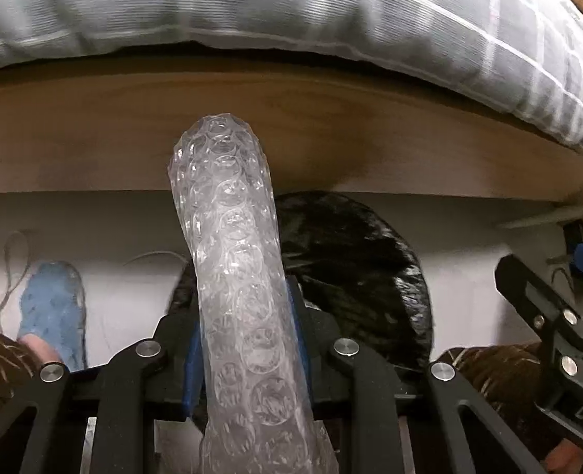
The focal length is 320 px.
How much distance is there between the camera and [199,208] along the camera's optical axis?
3.91 inches

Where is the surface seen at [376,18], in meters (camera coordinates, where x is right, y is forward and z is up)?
(0.037, 0.103, 0.085)

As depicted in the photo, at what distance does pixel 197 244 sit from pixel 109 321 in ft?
1.542

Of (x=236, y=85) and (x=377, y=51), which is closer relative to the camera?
(x=377, y=51)

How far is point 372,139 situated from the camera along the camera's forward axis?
0.230 metres

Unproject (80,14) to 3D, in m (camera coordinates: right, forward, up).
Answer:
(-0.071, 0.073, 0.078)

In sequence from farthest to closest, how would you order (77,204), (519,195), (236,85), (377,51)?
(77,204) → (519,195) → (236,85) → (377,51)

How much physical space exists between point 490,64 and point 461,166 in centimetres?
18.3

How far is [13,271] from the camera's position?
41.3 cm

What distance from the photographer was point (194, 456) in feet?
1.454

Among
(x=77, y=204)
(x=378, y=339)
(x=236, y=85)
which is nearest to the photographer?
(x=236, y=85)

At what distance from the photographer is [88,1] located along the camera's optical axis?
2.77 inches

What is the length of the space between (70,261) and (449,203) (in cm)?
81.6

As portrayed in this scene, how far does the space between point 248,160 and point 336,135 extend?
0.129 meters

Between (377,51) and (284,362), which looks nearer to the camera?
(284,362)

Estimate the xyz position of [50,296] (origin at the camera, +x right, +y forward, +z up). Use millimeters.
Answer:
(-366, 386, -100)

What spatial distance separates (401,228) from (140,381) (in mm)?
651

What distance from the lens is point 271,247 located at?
9.7 cm

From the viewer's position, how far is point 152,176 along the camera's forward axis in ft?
0.825

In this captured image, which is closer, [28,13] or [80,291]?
[28,13]

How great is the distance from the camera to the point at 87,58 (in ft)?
0.386

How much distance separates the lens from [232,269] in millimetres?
88

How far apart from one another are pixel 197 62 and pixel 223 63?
0.043 feet
